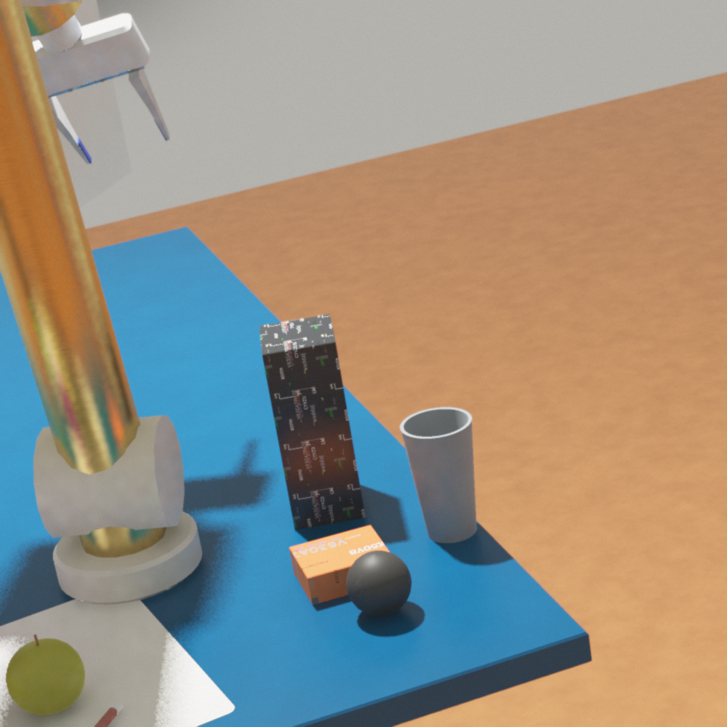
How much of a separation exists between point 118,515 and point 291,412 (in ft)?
0.619

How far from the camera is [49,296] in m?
1.574

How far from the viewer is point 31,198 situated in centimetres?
152.6

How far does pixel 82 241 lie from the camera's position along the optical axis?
1578 millimetres

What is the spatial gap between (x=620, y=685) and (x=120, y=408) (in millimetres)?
1704

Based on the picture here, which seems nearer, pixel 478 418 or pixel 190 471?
pixel 190 471

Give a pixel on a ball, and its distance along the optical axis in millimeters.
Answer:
(379, 583), 1576 millimeters

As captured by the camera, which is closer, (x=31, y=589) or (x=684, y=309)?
(x=31, y=589)

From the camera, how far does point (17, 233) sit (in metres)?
1.540

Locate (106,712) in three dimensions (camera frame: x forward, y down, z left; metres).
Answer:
(1.516, 0.285, 0.210)

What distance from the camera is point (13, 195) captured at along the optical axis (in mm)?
1522

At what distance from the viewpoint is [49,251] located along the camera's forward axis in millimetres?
1553

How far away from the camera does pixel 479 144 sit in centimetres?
636.7

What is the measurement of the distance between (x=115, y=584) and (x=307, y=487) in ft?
0.684

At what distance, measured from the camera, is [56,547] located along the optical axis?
1.751 m

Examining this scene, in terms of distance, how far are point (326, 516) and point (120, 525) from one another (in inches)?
8.11

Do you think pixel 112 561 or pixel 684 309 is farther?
pixel 684 309

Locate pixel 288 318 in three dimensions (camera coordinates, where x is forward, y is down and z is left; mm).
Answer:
(5062, -124, 204)
